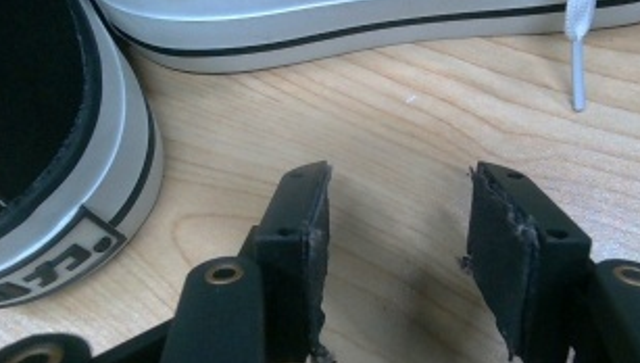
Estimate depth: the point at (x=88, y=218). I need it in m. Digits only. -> 0.098
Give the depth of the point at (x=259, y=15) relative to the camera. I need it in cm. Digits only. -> 11.5
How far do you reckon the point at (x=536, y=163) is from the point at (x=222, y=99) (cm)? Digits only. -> 9.0
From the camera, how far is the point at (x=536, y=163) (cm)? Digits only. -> 11.6
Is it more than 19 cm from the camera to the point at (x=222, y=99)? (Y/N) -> N
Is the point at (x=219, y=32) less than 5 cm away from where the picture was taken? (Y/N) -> N
